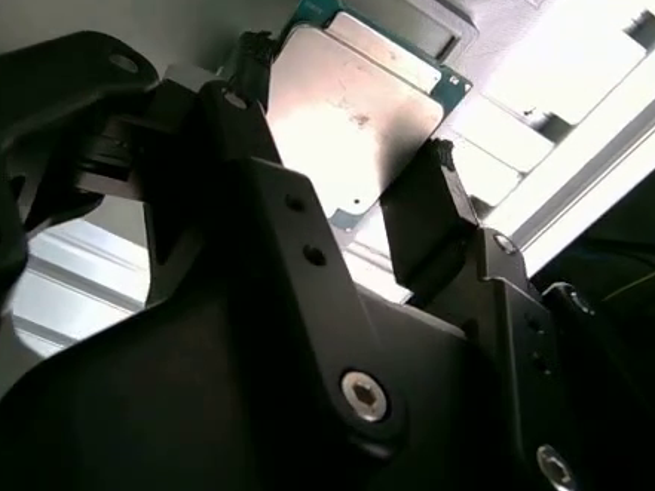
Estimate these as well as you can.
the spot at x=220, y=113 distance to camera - 10.5 cm
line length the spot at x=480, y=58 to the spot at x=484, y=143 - 3.5 cm
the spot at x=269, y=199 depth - 8.7 cm
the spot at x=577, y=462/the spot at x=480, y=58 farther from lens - the spot at x=480, y=58
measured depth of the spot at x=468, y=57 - 18.0 cm
